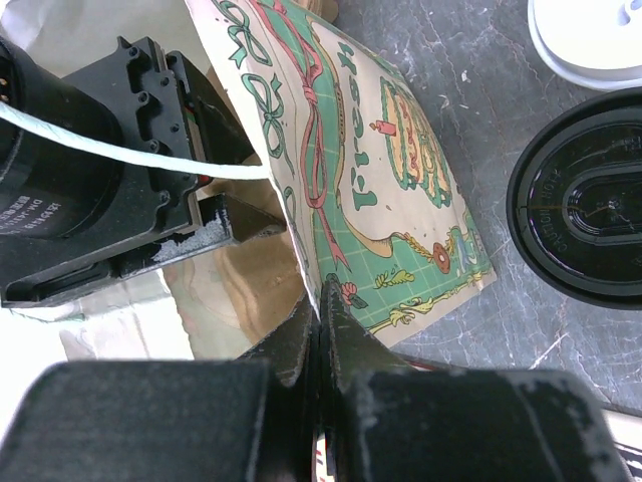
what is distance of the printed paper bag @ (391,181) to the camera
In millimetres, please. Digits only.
221

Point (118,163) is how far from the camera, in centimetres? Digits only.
13.9

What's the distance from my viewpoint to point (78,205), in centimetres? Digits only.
12.9

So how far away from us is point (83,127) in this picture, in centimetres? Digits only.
12.5

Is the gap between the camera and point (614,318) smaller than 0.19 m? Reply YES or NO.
NO

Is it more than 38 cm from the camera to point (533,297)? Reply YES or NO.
NO

